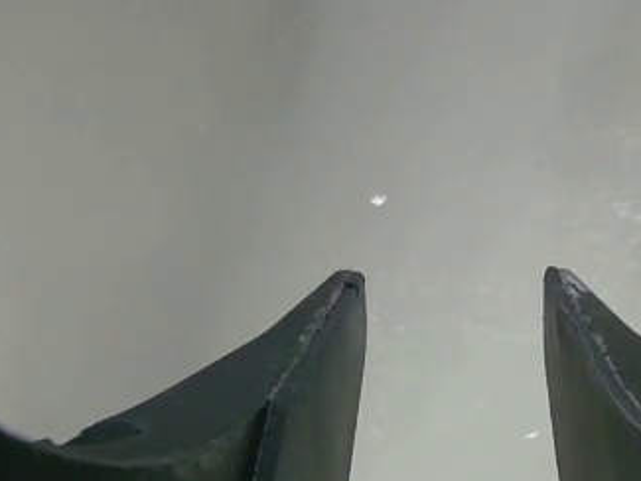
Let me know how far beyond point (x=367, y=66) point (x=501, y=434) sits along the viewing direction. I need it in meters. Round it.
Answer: 0.05 metres
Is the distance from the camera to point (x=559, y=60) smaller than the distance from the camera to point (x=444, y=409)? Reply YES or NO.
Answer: YES
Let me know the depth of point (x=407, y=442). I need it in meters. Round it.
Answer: 0.32 metres
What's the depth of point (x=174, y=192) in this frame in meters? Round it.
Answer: 0.30 metres
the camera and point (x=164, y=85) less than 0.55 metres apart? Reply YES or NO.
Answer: YES
